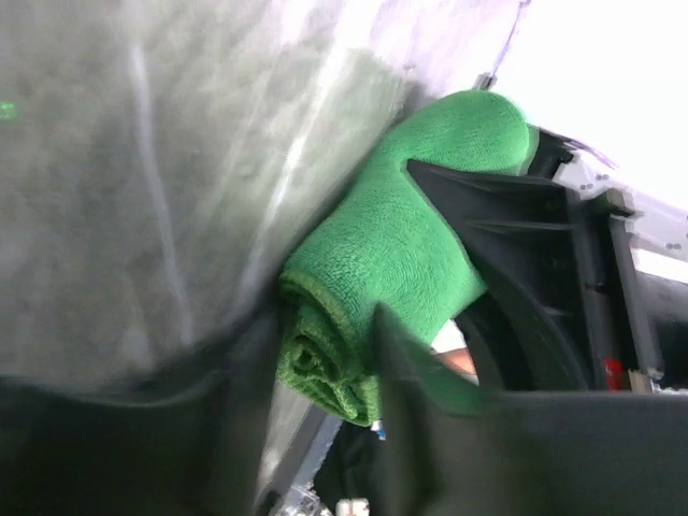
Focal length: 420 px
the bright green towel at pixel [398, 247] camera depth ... 15.0 cm
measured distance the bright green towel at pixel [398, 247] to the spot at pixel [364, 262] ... 1.7 cm
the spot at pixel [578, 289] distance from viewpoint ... 16.7 cm
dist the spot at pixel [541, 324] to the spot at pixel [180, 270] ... 13.8 cm
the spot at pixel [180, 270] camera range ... 8.6 cm
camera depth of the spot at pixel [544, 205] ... 19.3 cm
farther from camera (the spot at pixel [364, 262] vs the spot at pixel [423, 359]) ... the spot at pixel [364, 262]
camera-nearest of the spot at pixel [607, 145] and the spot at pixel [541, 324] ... the spot at pixel [541, 324]
